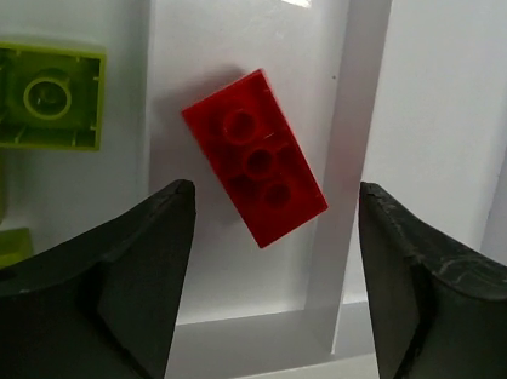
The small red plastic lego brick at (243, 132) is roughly 1.2 inches across.
